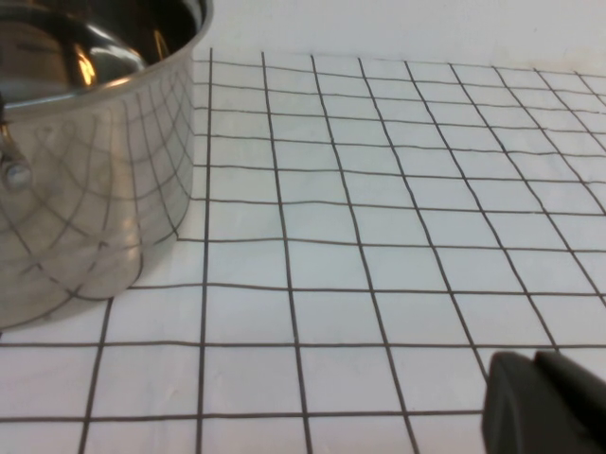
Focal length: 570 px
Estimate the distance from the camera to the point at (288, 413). Measured from the camera, the point at (288, 413) is 26.1 cm away.
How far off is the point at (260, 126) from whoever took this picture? In this image, the depth of the point at (260, 126) is roughly 43.0 cm.
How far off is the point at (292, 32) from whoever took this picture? Measured from the camera, the point at (292, 32) is 50.8 cm away.
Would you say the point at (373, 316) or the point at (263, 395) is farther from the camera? Ranking the point at (373, 316) and the point at (263, 395) by depth, the farther comes out as the point at (373, 316).
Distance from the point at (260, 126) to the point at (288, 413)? The actual distance between the point at (288, 413) and the point at (260, 126) is close to 23.7 cm.
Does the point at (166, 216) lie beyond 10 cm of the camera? Yes
